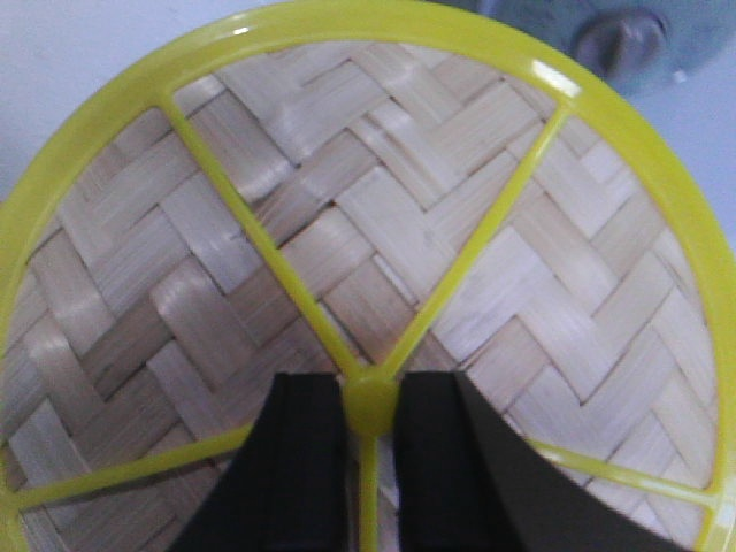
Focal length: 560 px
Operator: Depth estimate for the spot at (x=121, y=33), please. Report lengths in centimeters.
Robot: 35.6 centimetres.
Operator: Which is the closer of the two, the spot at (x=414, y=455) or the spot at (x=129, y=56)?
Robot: The spot at (x=414, y=455).
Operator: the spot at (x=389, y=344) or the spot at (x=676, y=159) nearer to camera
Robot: The spot at (x=389, y=344).
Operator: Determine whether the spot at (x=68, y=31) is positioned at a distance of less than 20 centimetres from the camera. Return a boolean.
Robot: False
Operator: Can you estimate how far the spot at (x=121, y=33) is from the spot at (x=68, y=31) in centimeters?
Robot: 3.2 centimetres.
